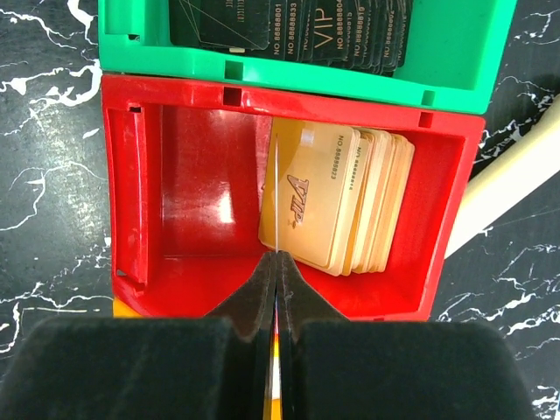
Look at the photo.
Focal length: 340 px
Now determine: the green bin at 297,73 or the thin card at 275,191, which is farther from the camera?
The thin card.
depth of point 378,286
21.6 cm.
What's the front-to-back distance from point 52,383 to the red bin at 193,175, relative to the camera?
18.4 cm.
